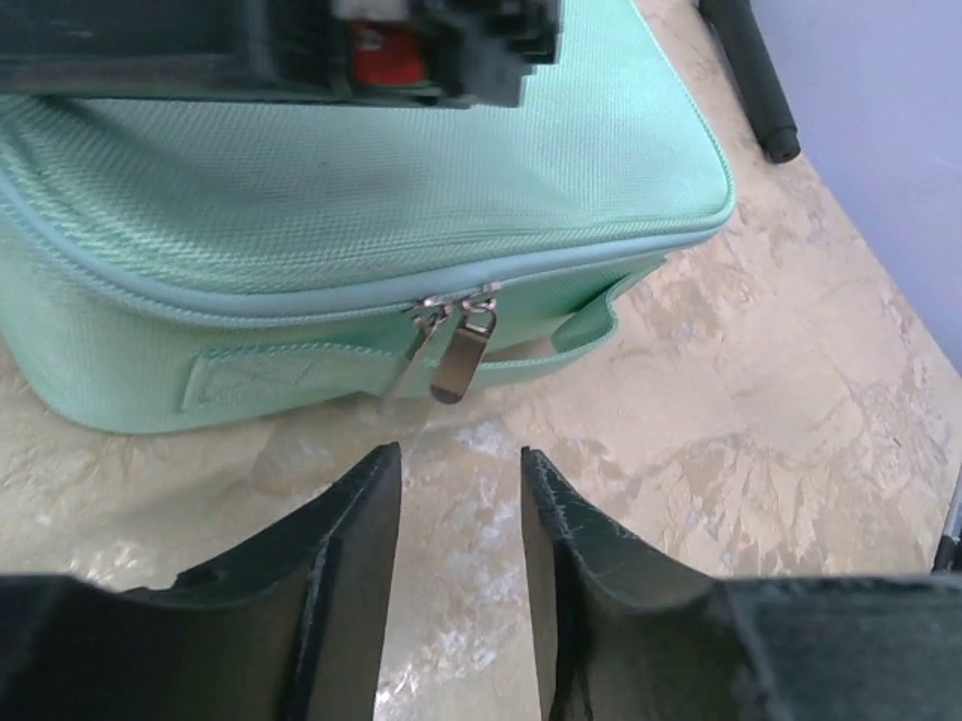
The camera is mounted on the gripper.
Q1. Would the gripper still be short of the small silver metal zip puller seen at (x=469, y=344) after advancing 7 centimeters in the direction it points? Yes or no?
A1. no

Q2. How much reach is still needed along the approach axis to get level with the green fabric carry strap?
A2. 2.5 centimeters

Q3. For alignment with the green fabric carry strap, is a rightward move of the end effector required? Yes or no?
A3. no

Q4. How far should you strafe to line up with the small silver metal zip puller seen at (x=469, y=344)?
A4. right by 0.3 centimeters

